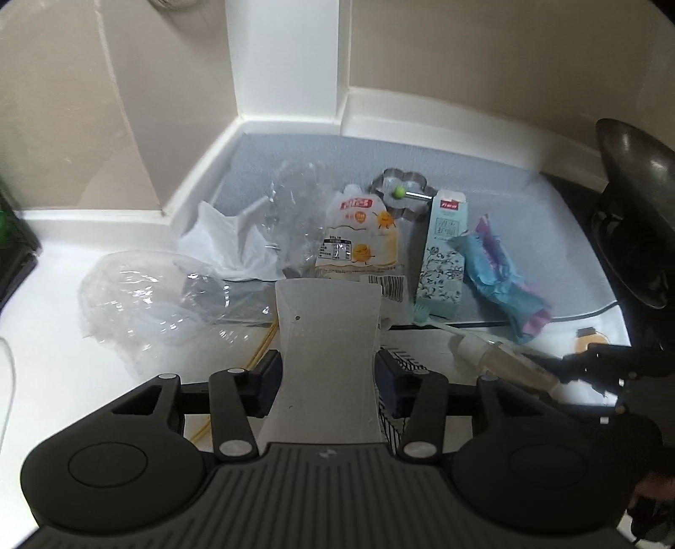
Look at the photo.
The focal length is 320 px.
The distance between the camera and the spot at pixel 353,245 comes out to 11.9in.
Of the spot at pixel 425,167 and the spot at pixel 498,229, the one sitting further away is the spot at pixel 425,167.
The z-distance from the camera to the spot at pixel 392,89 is 19.1in.
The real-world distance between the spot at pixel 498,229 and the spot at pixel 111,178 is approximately 17.4in.
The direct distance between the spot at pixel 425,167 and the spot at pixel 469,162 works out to 3.4in.
